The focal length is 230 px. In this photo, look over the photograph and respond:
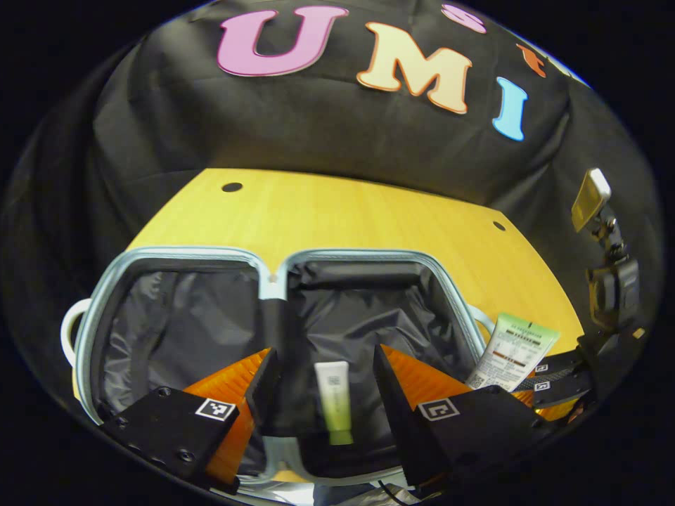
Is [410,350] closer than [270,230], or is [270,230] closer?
[410,350]

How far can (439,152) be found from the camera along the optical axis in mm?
568

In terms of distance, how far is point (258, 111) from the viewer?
44.0 cm

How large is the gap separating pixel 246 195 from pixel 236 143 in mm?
198

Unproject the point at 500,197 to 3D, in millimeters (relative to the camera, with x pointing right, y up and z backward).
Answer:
(659, 257, -704)

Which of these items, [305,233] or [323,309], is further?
[305,233]

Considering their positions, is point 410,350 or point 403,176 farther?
point 403,176

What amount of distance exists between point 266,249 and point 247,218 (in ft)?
0.365

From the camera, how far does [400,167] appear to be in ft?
2.015

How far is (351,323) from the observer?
275mm

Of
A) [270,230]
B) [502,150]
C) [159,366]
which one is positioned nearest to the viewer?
[159,366]

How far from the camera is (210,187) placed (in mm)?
492

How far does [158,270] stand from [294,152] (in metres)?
0.484

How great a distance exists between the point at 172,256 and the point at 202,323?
115mm

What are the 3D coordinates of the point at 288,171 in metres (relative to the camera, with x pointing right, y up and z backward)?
(-0.142, 0.273, -0.614)

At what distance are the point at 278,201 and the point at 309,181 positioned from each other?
0.476ft

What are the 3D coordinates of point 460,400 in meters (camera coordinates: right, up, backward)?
(0.050, -0.066, -0.060)

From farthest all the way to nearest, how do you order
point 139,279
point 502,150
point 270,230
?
point 502,150 > point 270,230 > point 139,279

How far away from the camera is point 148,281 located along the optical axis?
23.3 centimetres

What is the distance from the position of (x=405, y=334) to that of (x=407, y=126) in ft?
1.888

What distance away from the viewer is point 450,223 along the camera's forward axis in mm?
573

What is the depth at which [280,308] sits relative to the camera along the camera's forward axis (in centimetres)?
21.4

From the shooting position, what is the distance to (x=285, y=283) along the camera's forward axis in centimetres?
24.5
